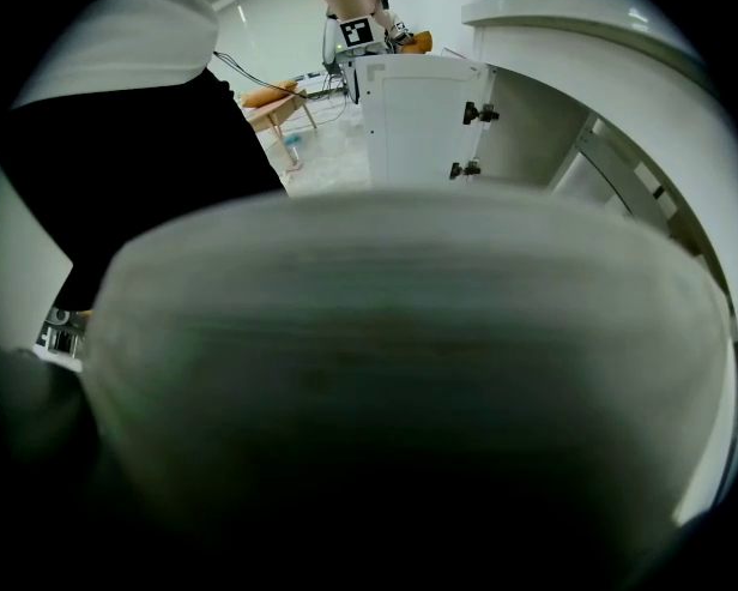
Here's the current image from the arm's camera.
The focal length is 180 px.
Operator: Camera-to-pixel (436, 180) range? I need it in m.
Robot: 0.505 metres
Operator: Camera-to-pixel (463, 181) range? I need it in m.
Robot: 0.490 metres
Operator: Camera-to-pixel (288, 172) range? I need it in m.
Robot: 1.209 metres
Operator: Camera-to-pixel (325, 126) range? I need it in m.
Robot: 1.519 metres
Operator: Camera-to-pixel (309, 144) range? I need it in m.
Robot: 1.370 metres
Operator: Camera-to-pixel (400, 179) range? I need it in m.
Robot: 0.522 metres
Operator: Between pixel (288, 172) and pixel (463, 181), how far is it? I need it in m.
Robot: 1.344 metres
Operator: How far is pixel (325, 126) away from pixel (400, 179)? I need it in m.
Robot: 1.876 metres
